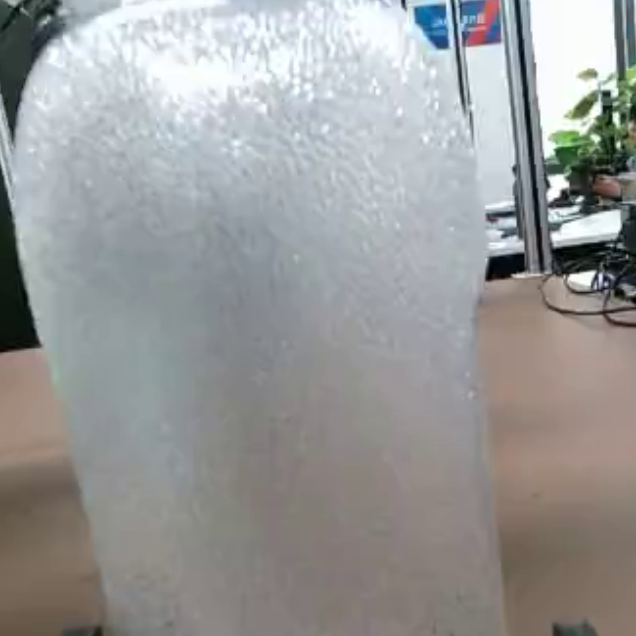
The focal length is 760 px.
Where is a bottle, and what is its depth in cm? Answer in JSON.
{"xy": [251, 216], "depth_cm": 11.2}
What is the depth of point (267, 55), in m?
0.110
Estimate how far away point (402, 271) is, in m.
0.122
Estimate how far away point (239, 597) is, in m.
0.128
